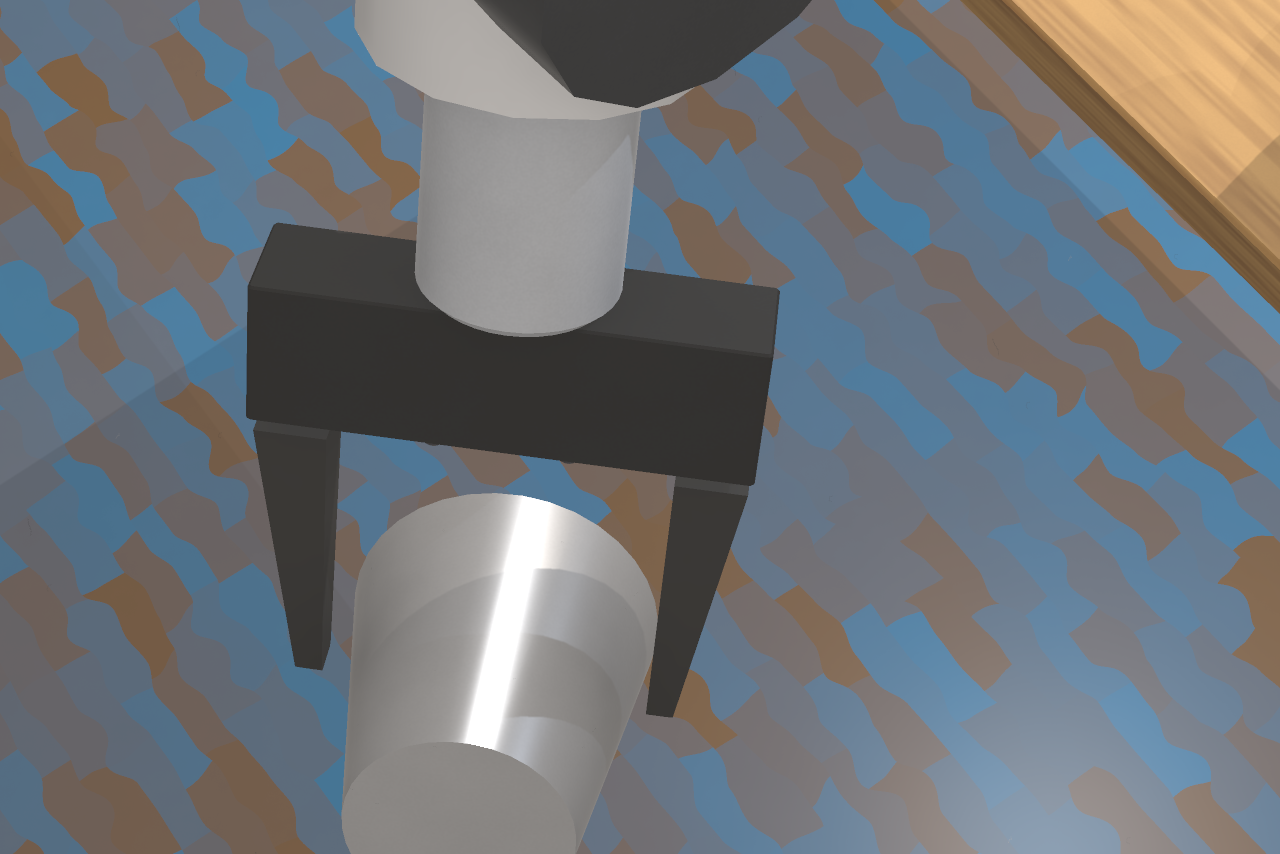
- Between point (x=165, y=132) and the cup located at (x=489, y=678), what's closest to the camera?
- The cup located at (x=489, y=678).
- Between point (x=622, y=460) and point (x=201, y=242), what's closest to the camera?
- Point (x=622, y=460).
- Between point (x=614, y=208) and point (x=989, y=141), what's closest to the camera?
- Point (x=614, y=208).
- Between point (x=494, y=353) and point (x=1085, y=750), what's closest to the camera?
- Point (x=494, y=353).
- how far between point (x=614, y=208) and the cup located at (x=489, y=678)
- 0.5 feet.
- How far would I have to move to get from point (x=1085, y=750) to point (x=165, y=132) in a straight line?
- 2.9 feet.
